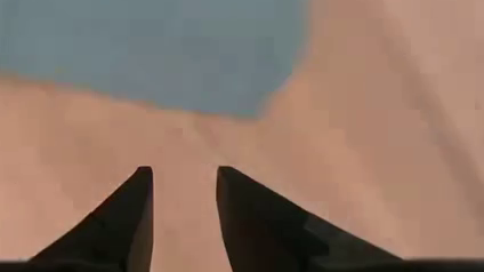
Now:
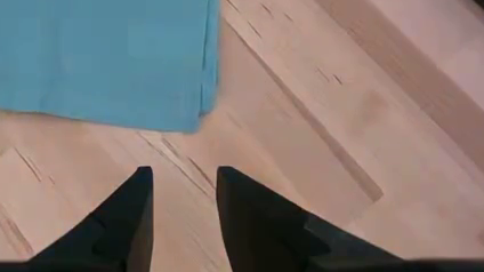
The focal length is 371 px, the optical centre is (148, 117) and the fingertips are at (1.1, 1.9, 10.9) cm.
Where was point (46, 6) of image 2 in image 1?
out of view
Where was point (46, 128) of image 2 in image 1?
[0, 95]
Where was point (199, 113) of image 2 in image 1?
[275, 87]
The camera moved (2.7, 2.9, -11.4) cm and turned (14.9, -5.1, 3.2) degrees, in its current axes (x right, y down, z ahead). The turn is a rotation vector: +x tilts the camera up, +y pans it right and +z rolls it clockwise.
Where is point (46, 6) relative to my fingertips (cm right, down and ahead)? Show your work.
Same point in image 1: out of view, so can't triangulate
Depth by eye ≈ 29.8 cm
Right of the camera = (x - centre x) * depth / focal length = (46 - 148) * 29.8 / 371 = -8.2 cm
Down from the camera = (y - centre y) * depth / focal length = (6 - 117) * 29.8 / 371 = -8.9 cm
From the fingertips = (right, down, depth) - fingertips = (-8.2, -8.9, 29.8) - (1.1, 1.9, 10.9) = (-9.3, -10.8, 18.9) cm
Between the fingers? no
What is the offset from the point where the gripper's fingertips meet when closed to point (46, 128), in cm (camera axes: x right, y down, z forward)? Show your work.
Same point in image 1: (0, 95)
Lens distortion: small
Without the rotation = (0, 95) rotated by (-14.9, 5.1, -3.2) degrees = (36, 199)
Disparity in y = 199 - 128 = 71 px
Pixels from centre = 199 - 117 = 82 px
Depth = (focal length * move down - pixels from centre * move ahead) / disparity = (371 * 2.9 - 82 * (-11.4)) / 71 = (1075.9 - (-934.8)) / 71 = 2010.7 / 71 = 28.3 cm
Right of the camera = (x - centre x) * depth / focal length = (46 - 148) * 28.3 / 371 = -7.8 cm
Down from the camera = (y - centre y) * depth / focal length = (128 - 117) * 28.3 / 371 = 0.8 cm
From the fingertips = (right, down, depth) - fingertips = (-7.8, 0.8, 28.3) - (1.1, 1.9, 10.9) = (-8.9, -1.1, 17.4) cm
Between the fingers? no
